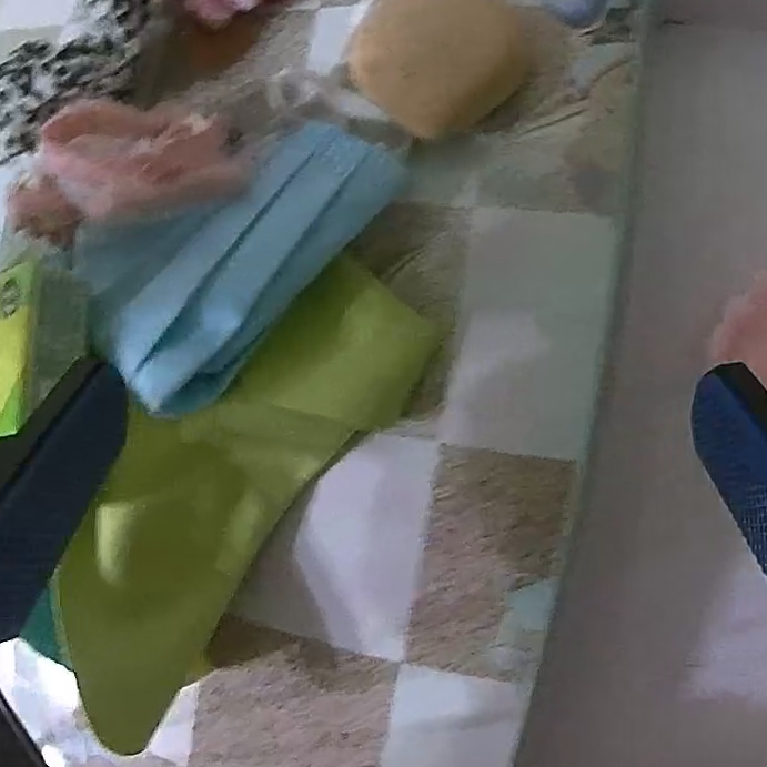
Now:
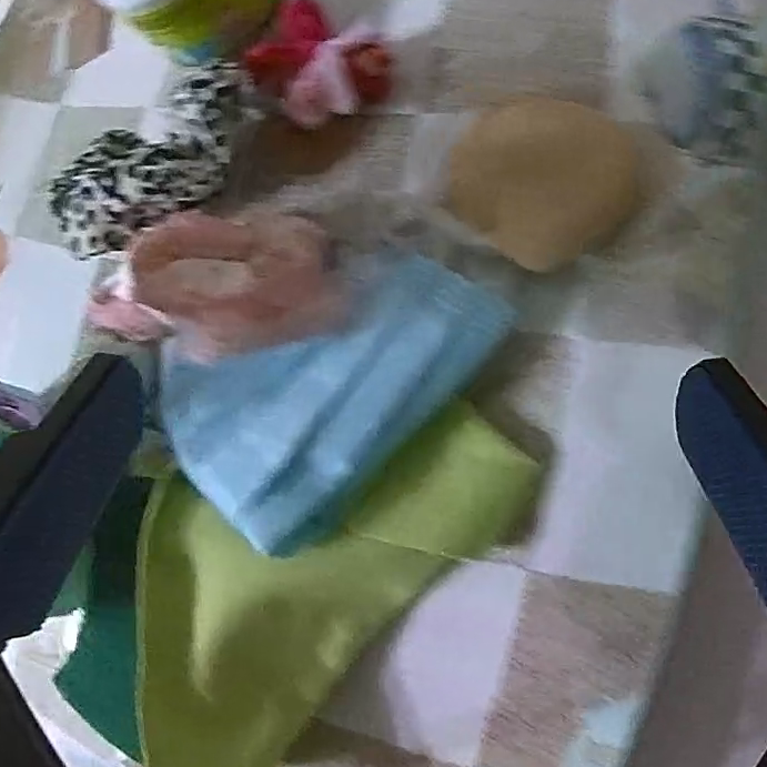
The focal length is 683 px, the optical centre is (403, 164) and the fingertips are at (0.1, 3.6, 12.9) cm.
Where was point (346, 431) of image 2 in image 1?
[241, 283]
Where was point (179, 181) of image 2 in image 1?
[91, 75]
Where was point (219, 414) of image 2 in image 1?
[122, 275]
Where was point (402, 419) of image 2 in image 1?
[295, 271]
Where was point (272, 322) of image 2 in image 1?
[172, 183]
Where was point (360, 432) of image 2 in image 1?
[254, 284]
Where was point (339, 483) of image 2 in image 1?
[232, 335]
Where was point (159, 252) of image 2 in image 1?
[68, 128]
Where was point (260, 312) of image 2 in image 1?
[161, 174]
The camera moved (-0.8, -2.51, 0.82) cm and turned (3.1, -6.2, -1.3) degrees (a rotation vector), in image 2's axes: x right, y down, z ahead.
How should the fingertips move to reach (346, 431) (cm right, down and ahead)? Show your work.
Same point in image 1: (241, 283)
Lens distortion: too large to triangulate
Estimated depth: about 15.6 cm
Right of the camera: about -1.4 cm
Down from the camera: about 6.5 cm
Offset = (right, down, depth) - fingertips = (-1.4, 6.5, 15.6) - (0.1, 3.6, 12.9) = (-1.5, 2.9, 2.7) cm
Between the fingers? no
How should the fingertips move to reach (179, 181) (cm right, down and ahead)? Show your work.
Same point in image 1: (91, 75)
Lens distortion: too large to triangulate
Estimated depth: about 20.3 cm
Right of the camera: about -6.9 cm
Down from the camera: about 0.5 cm
Offset = (right, down, depth) - fingertips = (-6.9, 0.5, 20.3) - (0.1, 3.6, 12.9) = (-7.0, -3.1, 7.4) cm
Between the fingers? no
